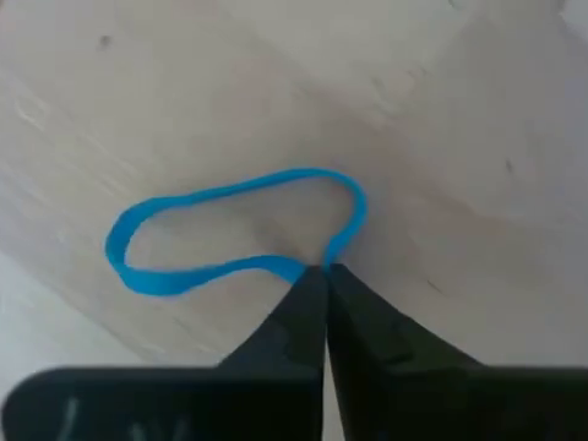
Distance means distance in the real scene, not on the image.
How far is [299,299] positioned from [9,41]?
0.102 m

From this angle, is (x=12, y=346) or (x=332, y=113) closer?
(x=332, y=113)

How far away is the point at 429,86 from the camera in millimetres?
95

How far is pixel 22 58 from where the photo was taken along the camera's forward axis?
104 mm

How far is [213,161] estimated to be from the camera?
4.10 inches

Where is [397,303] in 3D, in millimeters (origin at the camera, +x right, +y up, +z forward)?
(28, -22, 106)

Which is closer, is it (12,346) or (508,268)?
(508,268)

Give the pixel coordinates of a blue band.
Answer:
(230, 227)

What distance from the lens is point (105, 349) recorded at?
4.69 inches

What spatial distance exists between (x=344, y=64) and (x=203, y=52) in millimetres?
35

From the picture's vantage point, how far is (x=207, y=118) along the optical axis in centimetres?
10.2

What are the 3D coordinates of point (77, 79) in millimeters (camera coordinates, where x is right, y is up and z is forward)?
(-57, 37, 104)

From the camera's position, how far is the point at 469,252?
102mm

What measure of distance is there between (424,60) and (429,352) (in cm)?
6.7

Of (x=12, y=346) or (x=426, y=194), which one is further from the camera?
(x=12, y=346)

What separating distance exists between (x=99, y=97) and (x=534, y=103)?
10.8 centimetres

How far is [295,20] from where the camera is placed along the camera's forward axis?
0.096 metres

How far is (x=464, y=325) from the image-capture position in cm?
10.6
